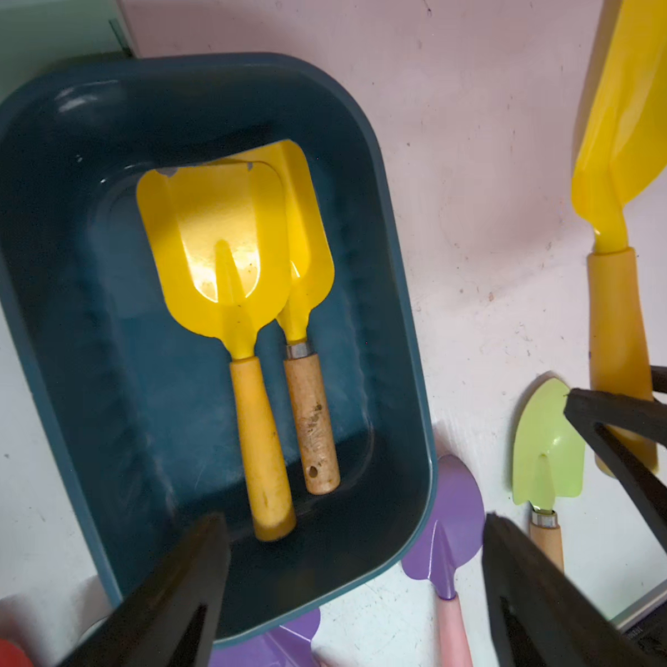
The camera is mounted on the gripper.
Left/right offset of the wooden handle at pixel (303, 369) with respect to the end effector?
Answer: For the wooden handle at pixel (303, 369): 28 millimetres left.
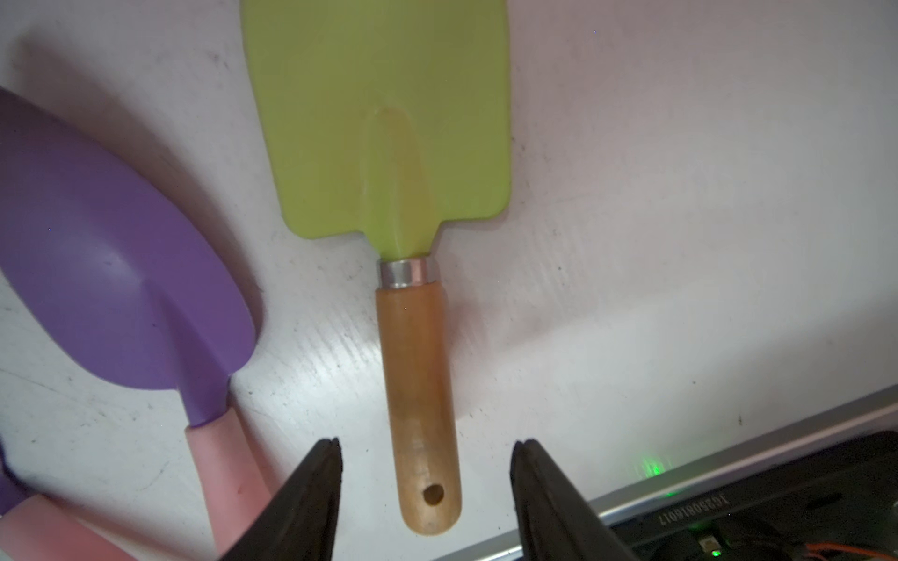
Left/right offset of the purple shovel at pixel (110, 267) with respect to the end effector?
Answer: For the purple shovel at pixel (110, 267): 111 millimetres left.
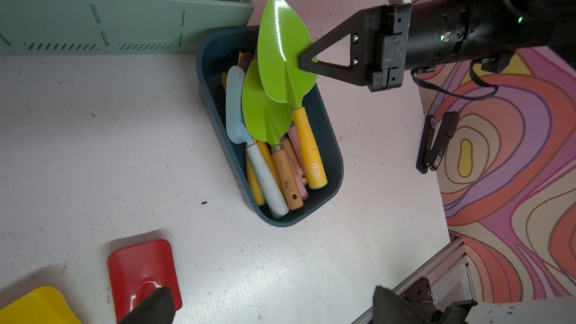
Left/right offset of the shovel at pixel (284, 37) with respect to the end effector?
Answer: For the shovel at pixel (284, 37): 15 millimetres right.
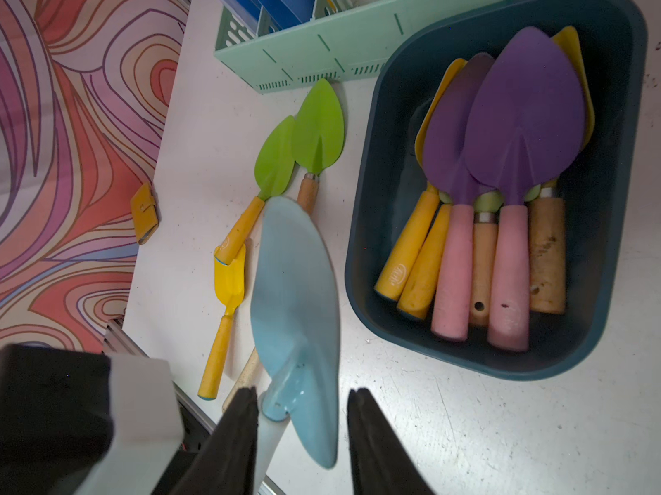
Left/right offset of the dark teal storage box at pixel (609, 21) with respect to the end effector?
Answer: For the dark teal storage box at pixel (609, 21): 191 millimetres right.
